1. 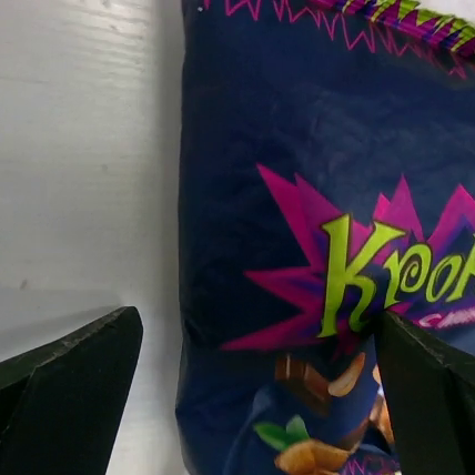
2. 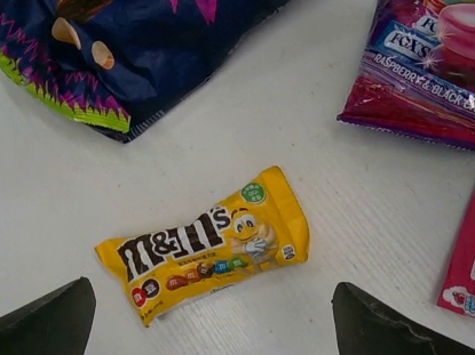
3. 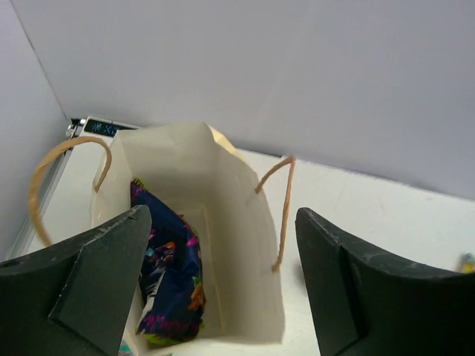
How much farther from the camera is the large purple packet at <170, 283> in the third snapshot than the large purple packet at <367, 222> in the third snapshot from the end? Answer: 174 millimetres
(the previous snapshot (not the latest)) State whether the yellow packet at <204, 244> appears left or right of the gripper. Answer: left
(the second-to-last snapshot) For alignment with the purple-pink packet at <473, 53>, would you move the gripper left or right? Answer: right
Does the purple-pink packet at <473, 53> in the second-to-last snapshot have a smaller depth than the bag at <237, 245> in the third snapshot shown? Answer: yep
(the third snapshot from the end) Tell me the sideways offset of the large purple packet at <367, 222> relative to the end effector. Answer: 32 millimetres right
